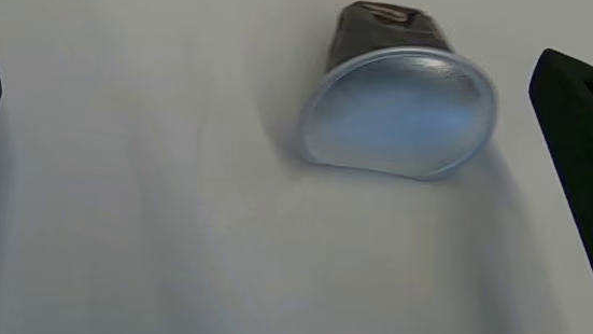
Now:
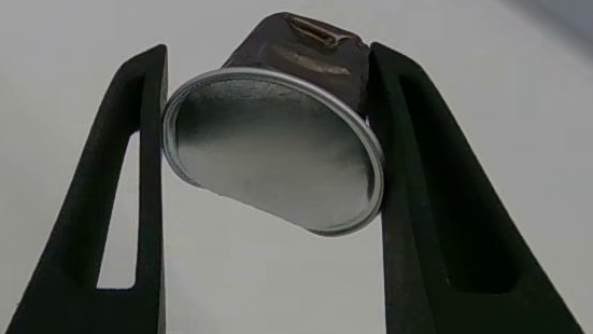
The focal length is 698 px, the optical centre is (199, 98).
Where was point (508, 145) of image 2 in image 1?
out of view
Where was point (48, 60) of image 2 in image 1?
out of view
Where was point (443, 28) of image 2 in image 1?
out of view
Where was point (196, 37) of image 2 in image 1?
out of view
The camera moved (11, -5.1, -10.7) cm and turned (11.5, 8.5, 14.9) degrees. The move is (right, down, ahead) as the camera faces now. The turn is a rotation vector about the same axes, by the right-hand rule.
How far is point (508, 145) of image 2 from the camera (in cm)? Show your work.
Match in image 1: out of view, so can't triangulate
Estimated depth: about 34.2 cm
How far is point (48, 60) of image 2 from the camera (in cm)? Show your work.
Match in image 1: out of view, so can't triangulate
Estimated depth: about 37.3 cm
